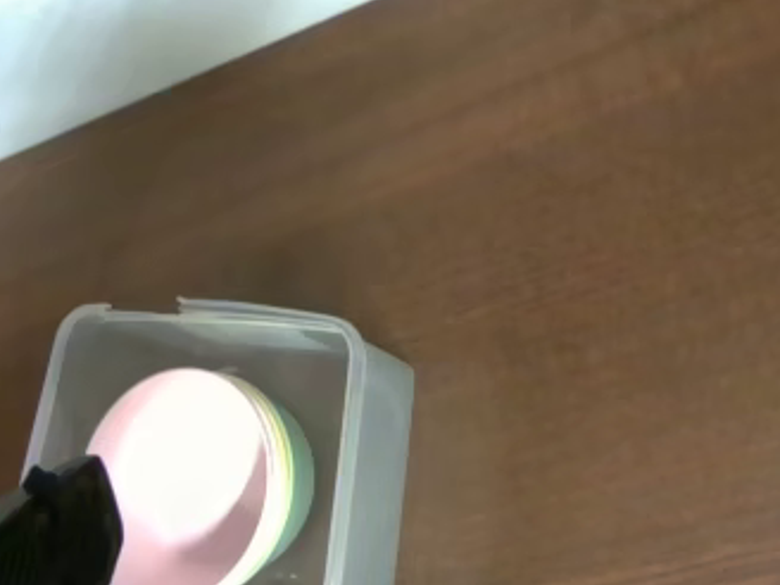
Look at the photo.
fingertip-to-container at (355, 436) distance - 11.3 inches
